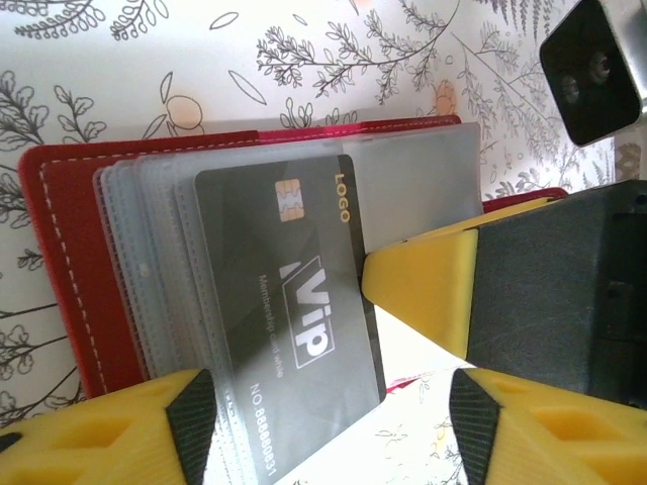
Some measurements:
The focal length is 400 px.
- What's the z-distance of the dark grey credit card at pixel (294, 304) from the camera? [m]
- Roughly 0.111 meters.
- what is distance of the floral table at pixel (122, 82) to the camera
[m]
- The camera is 0.093 meters from the floral table at pixel (122, 82).
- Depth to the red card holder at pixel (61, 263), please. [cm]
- Estimated at 8.0 centimeters.
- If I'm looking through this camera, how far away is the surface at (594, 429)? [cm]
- The depth is 6.6 centimeters.
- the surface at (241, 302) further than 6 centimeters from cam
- yes
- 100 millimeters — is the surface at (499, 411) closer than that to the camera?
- yes
